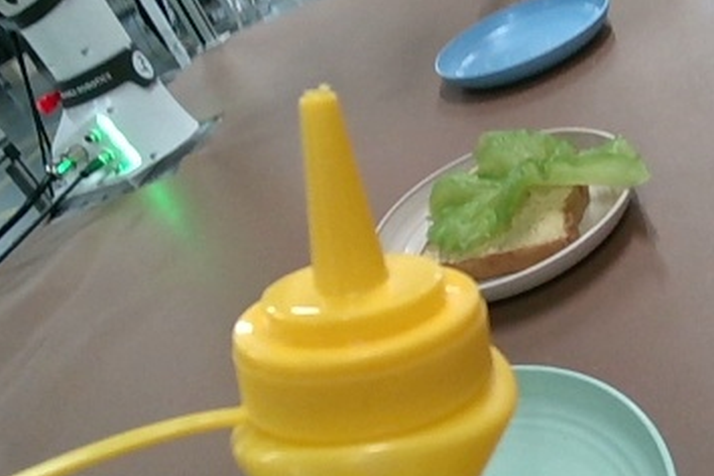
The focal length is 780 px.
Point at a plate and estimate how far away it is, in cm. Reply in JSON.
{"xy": [533, 35], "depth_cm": 86.5}
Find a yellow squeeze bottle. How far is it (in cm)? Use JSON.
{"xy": [376, 384], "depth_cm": 10.6}
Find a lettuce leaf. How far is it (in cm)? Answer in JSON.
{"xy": [474, 202], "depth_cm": 53.9}
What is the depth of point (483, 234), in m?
0.516
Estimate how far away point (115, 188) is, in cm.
105.7
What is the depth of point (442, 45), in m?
1.006
